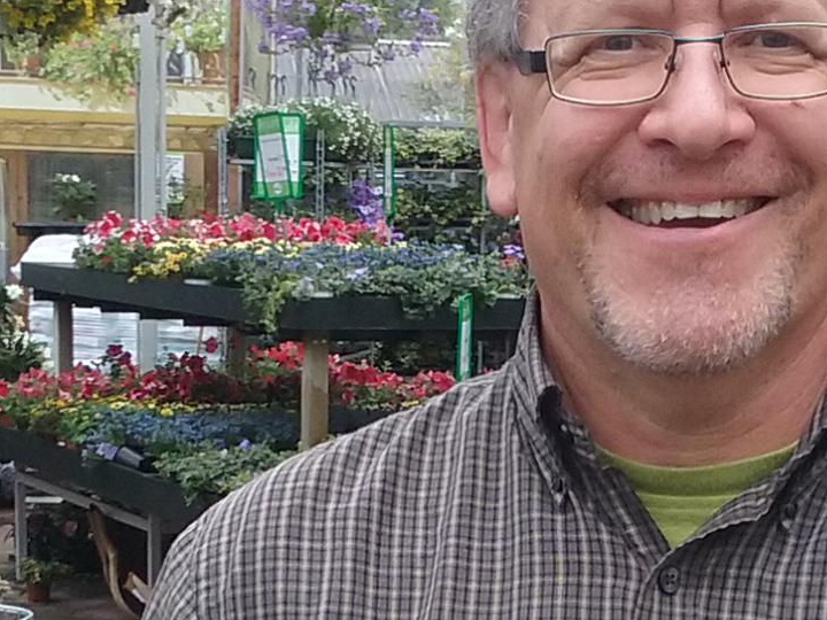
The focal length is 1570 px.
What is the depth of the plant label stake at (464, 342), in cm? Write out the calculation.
Endpoints: (465, 293), (463, 380)
True span ~ 20.6 cm
Apparent span = sqrt((465 - 463)**2 + (380 - 293)**2) = 87 px
Distance from the camera = focal length * true span / apparent span = 1570 * 20.6 / 87 = 371.7 cm
